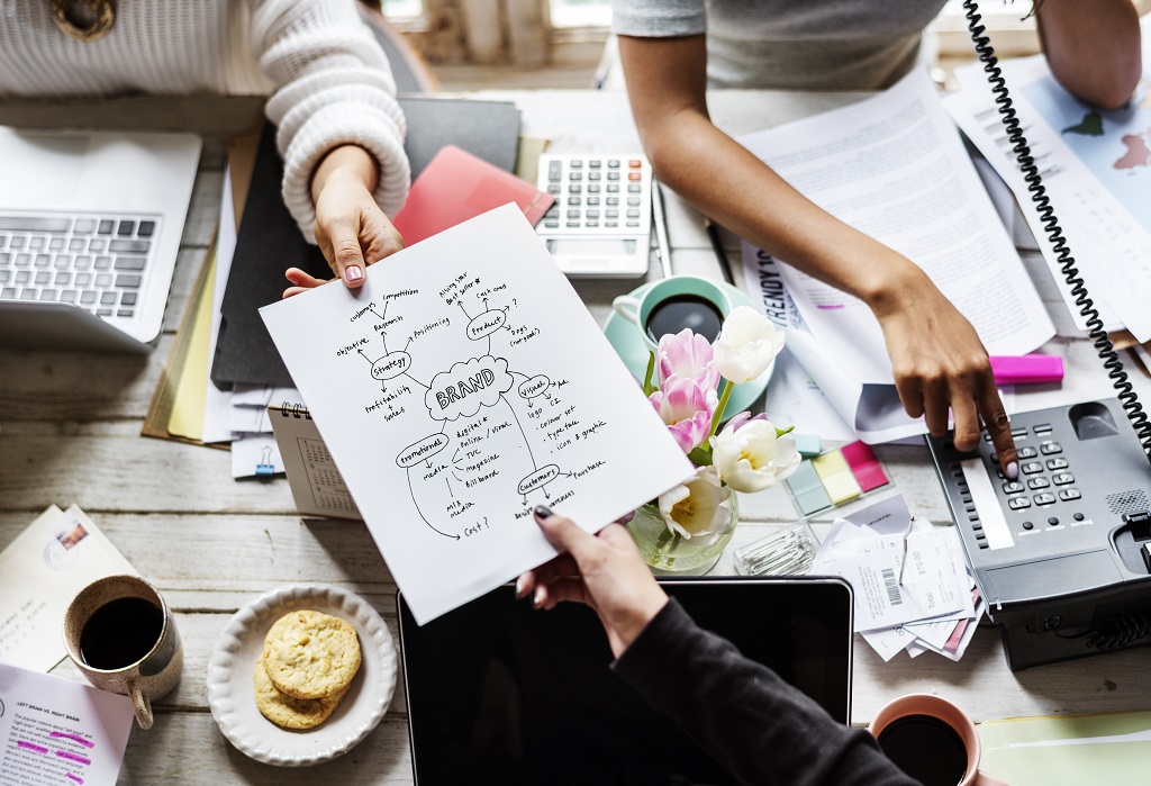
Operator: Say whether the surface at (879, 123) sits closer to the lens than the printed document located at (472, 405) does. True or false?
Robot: false
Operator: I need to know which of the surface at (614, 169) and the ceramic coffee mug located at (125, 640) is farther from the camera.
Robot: the surface at (614, 169)
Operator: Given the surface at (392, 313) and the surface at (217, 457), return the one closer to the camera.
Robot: the surface at (392, 313)
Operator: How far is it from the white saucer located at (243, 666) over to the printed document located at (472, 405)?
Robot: approximately 306 mm
